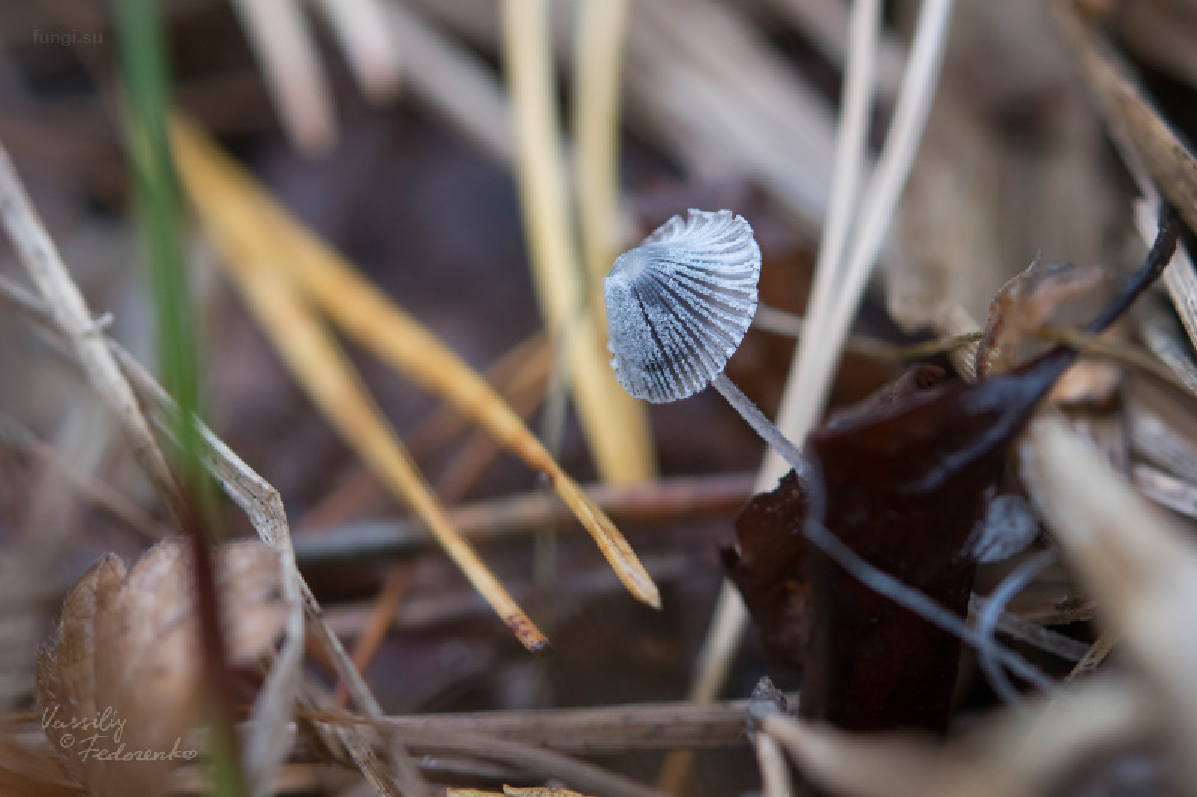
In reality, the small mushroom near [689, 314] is 7 mm wide.
